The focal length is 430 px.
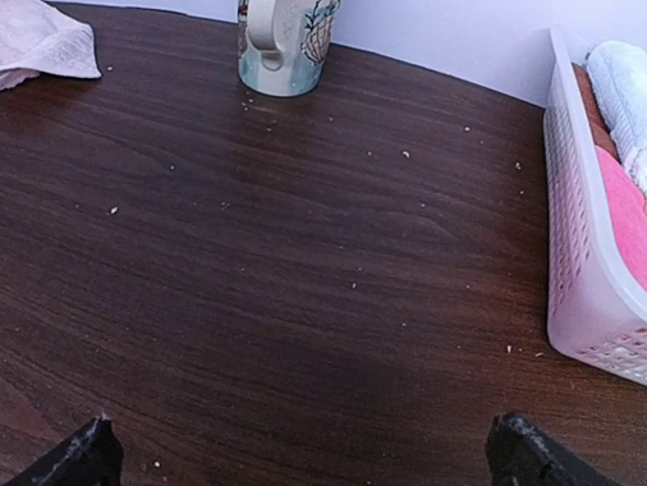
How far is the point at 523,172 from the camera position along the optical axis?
36.1 cm

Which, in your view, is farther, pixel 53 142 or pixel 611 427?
pixel 53 142

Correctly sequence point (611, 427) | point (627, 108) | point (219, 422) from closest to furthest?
point (219, 422), point (611, 427), point (627, 108)

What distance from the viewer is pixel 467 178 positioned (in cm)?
33.8

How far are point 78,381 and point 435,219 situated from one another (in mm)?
249

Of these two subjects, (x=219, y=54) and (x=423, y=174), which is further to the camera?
(x=219, y=54)

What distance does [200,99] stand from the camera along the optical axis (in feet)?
1.109

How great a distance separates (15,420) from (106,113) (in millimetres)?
243

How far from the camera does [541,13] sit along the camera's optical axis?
360mm

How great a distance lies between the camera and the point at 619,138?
0.271 metres

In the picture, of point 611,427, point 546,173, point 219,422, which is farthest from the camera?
point 546,173

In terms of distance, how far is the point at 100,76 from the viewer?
0.334 metres

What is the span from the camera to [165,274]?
0.782ft

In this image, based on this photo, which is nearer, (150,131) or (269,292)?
(269,292)

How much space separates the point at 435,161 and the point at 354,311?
0.159 metres

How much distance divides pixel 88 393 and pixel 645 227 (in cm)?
34.6

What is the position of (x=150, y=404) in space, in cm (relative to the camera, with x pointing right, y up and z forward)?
(-8.4, -8.1, 19.3)

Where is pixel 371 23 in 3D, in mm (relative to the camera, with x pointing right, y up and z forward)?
(52, 227, 411)

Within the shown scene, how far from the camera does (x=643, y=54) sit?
0.302 metres

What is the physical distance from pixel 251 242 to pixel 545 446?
0.213 m

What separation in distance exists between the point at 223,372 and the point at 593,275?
0.195 meters

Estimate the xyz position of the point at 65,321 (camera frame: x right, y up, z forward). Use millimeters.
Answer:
(-141, -45, 207)

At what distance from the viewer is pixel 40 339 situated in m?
0.197
